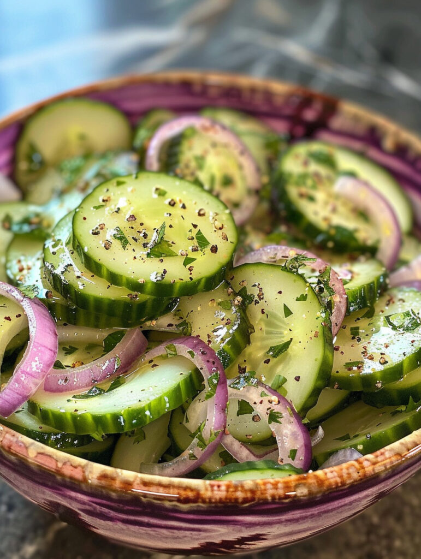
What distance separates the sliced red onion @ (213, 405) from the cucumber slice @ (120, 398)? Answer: 0.025 m
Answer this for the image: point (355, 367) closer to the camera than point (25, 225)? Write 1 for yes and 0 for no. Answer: 1
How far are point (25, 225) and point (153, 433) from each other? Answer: 0.097 m
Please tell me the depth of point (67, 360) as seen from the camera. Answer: 0.274 m
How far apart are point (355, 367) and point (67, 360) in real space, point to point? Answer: 0.083 m
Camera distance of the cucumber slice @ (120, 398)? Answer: 0.257 m
